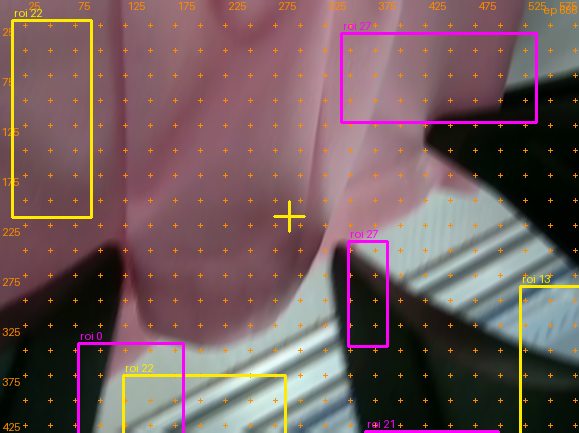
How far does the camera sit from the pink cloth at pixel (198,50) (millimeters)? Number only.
129

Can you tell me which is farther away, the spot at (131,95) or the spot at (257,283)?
spot at (257,283)

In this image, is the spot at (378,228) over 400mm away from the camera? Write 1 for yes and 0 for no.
0

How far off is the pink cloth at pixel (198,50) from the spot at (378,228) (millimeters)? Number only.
105

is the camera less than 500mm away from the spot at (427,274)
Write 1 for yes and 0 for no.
1

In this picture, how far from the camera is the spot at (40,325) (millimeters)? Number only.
87

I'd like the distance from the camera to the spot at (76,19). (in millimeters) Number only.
115

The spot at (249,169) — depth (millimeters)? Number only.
139

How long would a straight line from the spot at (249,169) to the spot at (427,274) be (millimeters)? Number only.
138

